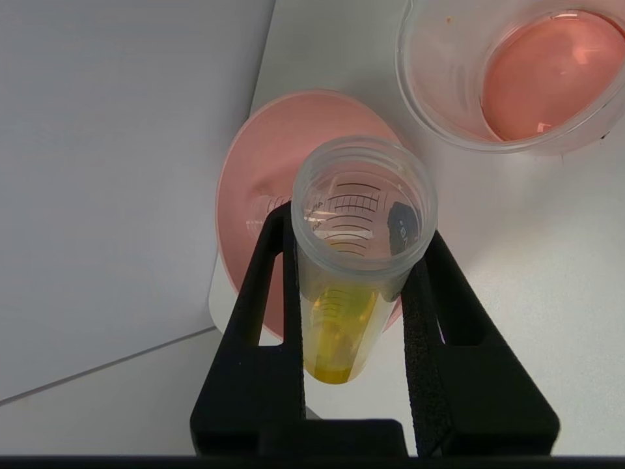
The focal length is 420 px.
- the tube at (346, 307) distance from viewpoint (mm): 111
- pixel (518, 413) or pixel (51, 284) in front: pixel (518, 413)
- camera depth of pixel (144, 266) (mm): 341
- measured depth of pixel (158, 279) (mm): 357
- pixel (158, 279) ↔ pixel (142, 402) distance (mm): 137
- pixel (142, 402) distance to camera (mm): 405
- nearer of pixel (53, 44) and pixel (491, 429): pixel (491, 429)
